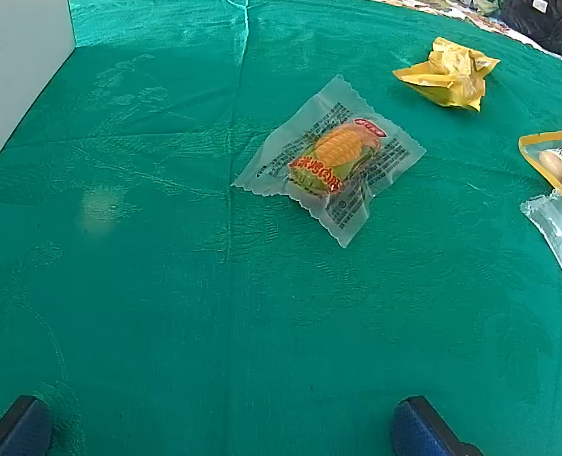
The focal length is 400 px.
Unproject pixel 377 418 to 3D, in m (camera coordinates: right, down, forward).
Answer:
(0.031, 0.056, 0.110)

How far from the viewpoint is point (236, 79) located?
0.817 feet

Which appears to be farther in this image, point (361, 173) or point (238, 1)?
point (238, 1)

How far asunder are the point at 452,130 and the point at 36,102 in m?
0.267

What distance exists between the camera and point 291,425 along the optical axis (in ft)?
0.345

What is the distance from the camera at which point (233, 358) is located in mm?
118

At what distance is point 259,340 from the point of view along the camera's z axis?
0.406ft

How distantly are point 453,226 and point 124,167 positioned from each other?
0.505 feet

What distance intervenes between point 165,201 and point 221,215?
25mm

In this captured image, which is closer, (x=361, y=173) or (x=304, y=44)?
(x=361, y=173)

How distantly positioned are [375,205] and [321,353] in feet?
0.256

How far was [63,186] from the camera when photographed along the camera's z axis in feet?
0.538

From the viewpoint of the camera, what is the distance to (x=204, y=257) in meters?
0.144

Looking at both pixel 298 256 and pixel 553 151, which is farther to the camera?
pixel 553 151

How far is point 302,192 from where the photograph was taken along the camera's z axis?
0.524ft

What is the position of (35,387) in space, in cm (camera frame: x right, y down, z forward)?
(-7.5, 4.8, 10.1)

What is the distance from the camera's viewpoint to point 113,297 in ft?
0.419

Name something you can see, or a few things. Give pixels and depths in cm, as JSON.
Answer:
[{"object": "green cloth", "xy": [148, 326], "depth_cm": 12.2}]
